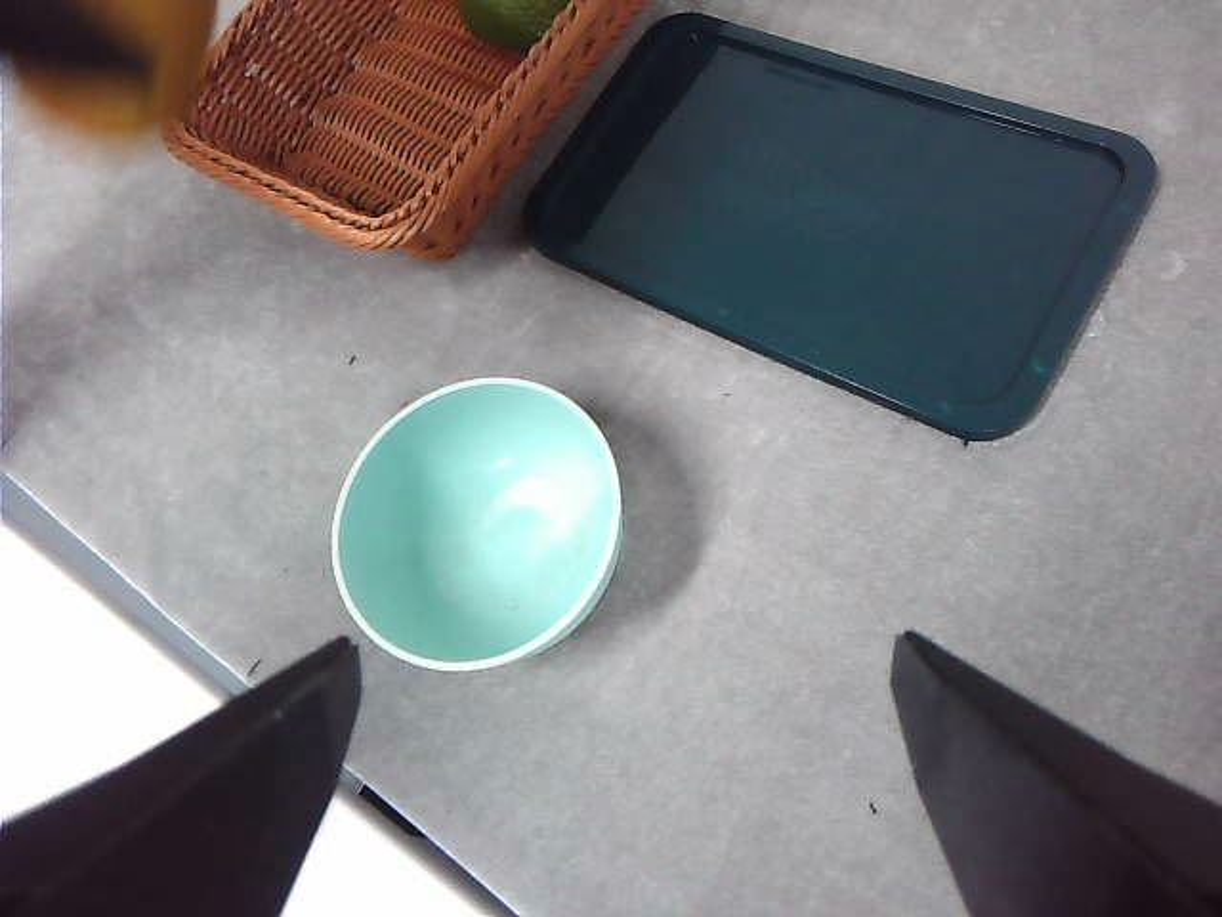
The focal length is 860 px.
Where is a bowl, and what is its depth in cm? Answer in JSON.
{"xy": [478, 511], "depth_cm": 39.9}
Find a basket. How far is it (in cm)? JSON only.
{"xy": [363, 115], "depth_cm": 50.2}
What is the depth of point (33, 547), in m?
0.452
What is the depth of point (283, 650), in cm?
39.8
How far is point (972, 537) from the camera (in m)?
0.346
